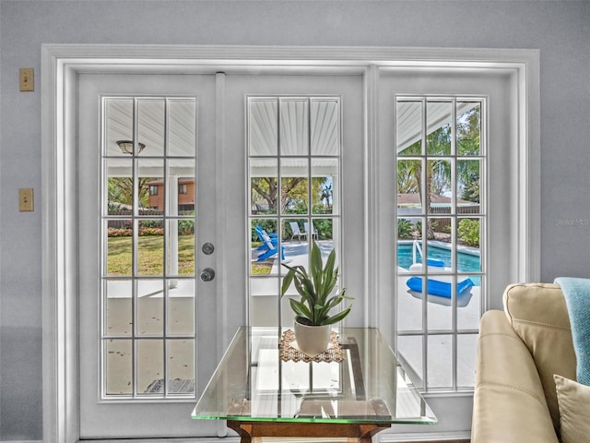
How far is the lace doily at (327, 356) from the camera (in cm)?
143.9
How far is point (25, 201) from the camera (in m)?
1.74
